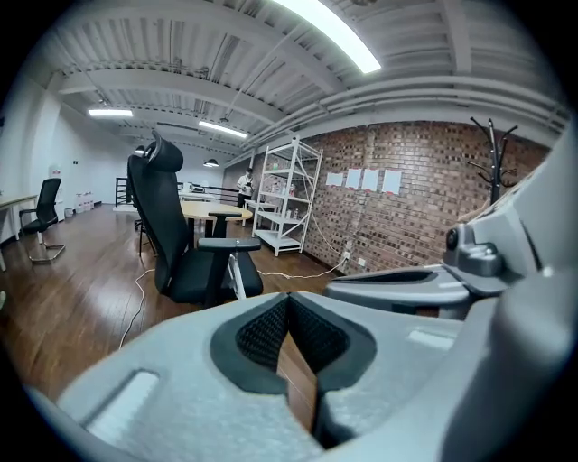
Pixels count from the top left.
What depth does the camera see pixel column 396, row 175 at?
The camera is 1.40 metres from pixel column 396, row 175.
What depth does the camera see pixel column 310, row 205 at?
The camera is 2.45 metres from pixel column 310, row 205.
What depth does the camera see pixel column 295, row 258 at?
The camera is 2.38 metres from pixel column 295, row 258.
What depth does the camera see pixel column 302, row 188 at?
The camera is 2.69 metres from pixel column 302, row 188.
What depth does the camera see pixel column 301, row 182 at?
The camera is 2.72 metres from pixel column 301, row 182.
